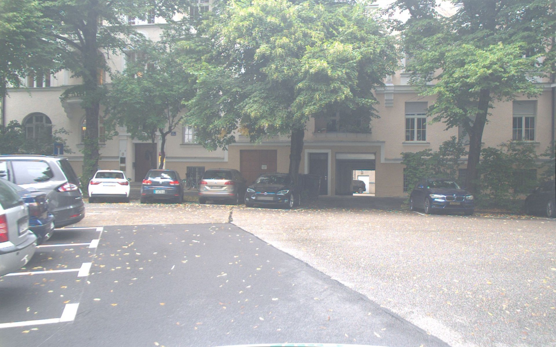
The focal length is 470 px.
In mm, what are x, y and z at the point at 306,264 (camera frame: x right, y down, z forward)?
(381, 1422, 7423)

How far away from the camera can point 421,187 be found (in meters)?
19.1

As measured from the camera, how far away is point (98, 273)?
6.68 meters

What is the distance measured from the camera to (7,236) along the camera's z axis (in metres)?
5.05

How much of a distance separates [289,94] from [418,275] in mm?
14617

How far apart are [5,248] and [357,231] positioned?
794cm

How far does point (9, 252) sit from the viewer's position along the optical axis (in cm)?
495

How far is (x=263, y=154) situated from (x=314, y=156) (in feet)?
11.7

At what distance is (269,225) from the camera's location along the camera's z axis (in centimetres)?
1258

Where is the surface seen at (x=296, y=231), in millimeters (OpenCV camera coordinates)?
(350, 1405, 11362)

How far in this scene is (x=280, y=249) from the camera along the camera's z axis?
8.83 meters

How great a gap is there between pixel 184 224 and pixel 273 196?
6474mm

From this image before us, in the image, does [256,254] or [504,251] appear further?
[504,251]

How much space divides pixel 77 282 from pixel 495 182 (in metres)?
20.0

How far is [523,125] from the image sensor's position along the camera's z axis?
27.5 m

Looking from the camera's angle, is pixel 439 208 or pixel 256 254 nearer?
pixel 256 254

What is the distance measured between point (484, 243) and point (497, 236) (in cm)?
143

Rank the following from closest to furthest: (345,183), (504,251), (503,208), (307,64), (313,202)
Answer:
(504,251)
(307,64)
(503,208)
(313,202)
(345,183)

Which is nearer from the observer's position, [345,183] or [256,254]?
[256,254]

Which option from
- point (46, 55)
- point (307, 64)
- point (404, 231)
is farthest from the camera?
point (46, 55)

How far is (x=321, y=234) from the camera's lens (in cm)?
1093

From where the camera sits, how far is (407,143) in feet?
93.5

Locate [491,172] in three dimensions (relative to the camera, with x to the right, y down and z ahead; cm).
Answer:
(989, 6, 2210)
